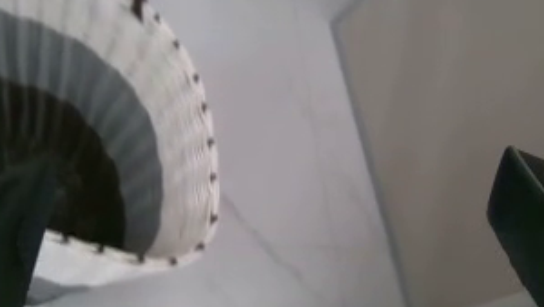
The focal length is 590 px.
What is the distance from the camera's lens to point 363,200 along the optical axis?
4.385 feet

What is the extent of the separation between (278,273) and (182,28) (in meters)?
0.579

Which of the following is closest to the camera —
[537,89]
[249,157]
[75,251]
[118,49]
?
[75,251]

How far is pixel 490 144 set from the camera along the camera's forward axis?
114.6 centimetres

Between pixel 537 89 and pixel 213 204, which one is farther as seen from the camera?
pixel 537 89

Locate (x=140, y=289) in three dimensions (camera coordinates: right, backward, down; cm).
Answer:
(-23.0, -100.1, 23.7)

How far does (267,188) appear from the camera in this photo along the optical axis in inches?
48.27

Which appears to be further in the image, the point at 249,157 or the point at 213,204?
the point at 249,157

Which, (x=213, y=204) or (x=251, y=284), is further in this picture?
(x=251, y=284)

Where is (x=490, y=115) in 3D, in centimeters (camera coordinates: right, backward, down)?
(41.2, -115.3, -7.1)

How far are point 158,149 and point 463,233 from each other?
2.233ft

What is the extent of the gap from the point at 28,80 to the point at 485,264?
2.859ft

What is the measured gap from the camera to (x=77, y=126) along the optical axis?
917 mm

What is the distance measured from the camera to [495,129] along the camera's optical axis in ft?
3.749

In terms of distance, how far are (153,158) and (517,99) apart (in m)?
0.699

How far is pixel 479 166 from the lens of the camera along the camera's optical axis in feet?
3.813

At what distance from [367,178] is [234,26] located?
46.9cm

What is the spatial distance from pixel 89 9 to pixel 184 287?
53.6 centimetres

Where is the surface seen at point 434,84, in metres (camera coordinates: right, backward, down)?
(0.336, -1.268, -0.143)

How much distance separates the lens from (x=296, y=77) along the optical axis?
141.6cm

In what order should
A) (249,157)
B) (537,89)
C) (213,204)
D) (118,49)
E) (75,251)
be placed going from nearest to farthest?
(75,251)
(213,204)
(118,49)
(537,89)
(249,157)

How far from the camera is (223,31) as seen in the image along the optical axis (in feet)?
4.484

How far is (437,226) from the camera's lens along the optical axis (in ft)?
4.016
